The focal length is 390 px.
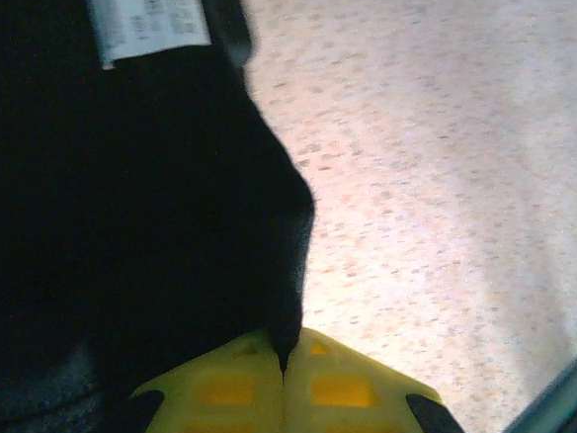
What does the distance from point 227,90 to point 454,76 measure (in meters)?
0.148

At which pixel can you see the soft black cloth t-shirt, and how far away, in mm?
(111,220), 119 mm

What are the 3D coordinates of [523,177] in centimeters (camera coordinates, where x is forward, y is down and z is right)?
(26.6, -2.7, 16.1)

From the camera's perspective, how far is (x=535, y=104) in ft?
0.876

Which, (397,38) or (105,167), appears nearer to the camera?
(105,167)

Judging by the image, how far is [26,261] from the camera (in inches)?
4.29

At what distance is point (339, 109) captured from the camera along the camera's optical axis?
177 mm

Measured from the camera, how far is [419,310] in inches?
8.62

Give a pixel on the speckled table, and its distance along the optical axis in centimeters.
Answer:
[437, 171], 21.7 centimeters

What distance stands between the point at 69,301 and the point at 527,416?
0.336m

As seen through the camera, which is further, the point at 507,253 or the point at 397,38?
the point at 507,253

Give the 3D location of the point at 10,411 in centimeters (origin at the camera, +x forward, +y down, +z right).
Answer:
(10.9, 5.6, -8.0)

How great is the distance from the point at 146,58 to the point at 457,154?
17.9 cm

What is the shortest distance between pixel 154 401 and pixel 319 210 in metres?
0.125

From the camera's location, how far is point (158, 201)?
125 mm

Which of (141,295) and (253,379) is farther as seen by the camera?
(141,295)

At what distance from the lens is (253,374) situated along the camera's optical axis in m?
0.071

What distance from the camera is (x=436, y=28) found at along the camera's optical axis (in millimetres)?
207

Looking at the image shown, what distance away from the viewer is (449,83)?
216 millimetres
